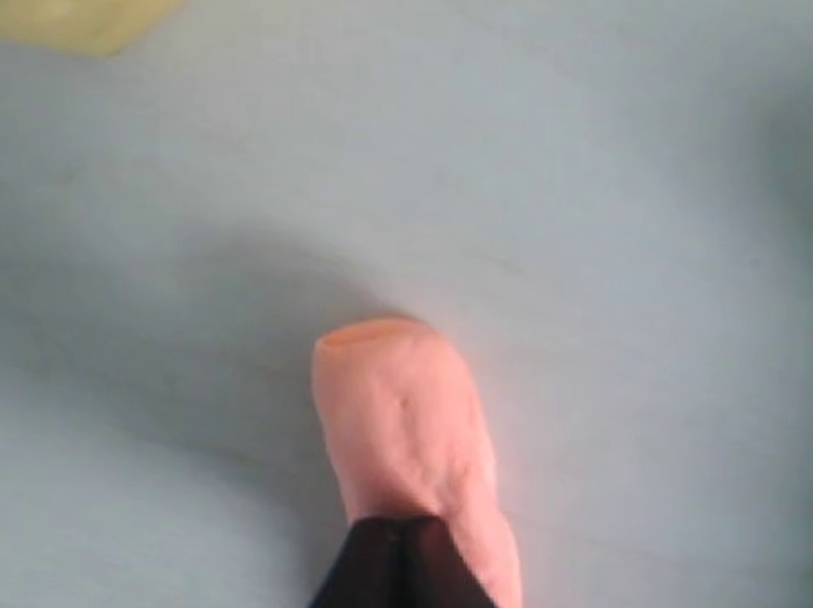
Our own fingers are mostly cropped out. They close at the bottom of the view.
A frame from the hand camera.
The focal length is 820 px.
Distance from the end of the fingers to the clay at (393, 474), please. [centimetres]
1.7 centimetres
